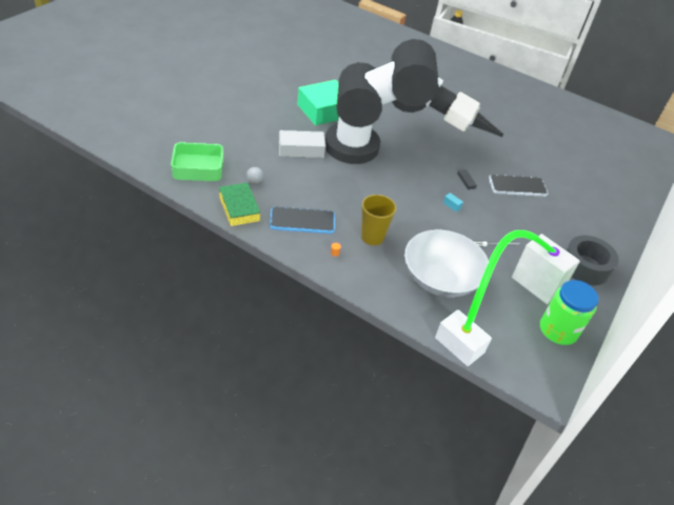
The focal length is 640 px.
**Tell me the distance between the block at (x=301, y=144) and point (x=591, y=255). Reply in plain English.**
From the block at (x=301, y=144) to point (x=591, y=255) it is 2.4 feet.

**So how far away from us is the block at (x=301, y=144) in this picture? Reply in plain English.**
From where the picture was taken, the block at (x=301, y=144) is about 5.2 feet away.

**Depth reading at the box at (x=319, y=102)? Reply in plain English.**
The camera is separated from the box at (x=319, y=102) by 5.6 feet.

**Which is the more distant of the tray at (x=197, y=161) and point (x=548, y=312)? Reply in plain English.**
Depth comparison of the tray at (x=197, y=161) and point (x=548, y=312): the farther is the tray at (x=197, y=161).

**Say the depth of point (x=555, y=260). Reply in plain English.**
The camera is separated from point (x=555, y=260) by 4.3 feet.

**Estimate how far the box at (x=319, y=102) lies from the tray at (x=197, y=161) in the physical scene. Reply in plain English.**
Between the tray at (x=197, y=161) and the box at (x=319, y=102), the distance is 1.2 feet.

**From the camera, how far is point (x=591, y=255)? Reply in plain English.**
Point (x=591, y=255) appears at a camera distance of 4.8 feet.

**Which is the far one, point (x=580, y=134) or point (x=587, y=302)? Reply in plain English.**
Of the pair point (x=580, y=134) and point (x=587, y=302), the one farther out is point (x=580, y=134).

